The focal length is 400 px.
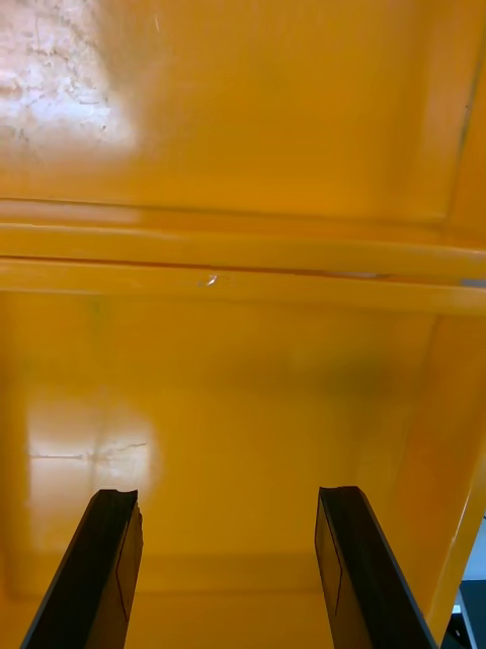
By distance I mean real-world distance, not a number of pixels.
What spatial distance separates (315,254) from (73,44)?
16.5 cm

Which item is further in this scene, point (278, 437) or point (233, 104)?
point (278, 437)

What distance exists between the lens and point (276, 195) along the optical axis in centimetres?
23.3

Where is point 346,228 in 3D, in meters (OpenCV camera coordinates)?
(0.067, -0.051, 0.234)

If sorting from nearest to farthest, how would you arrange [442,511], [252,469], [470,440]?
[470,440] < [442,511] < [252,469]

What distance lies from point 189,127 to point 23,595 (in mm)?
376

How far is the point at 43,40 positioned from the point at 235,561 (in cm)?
37.7

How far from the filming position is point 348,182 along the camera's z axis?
234 mm

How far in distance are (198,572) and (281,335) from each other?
217 mm

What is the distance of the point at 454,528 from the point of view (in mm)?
247

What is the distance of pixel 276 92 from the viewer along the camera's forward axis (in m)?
0.216

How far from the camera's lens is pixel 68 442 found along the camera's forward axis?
278 mm

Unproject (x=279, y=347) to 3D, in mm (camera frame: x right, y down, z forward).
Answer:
(31, 22, 266)

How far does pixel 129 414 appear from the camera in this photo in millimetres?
274

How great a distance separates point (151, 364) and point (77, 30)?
0.190 meters

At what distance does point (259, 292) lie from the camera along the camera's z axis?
0.184 meters

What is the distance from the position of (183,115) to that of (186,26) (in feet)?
0.137

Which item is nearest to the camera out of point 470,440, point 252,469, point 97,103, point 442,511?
point 97,103

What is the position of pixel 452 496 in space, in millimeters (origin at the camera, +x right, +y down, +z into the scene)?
(137, 114, 247)

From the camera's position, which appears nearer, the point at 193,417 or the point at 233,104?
the point at 233,104

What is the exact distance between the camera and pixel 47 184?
0.222 meters

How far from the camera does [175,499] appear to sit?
0.984 ft

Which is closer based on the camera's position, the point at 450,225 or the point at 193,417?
the point at 450,225
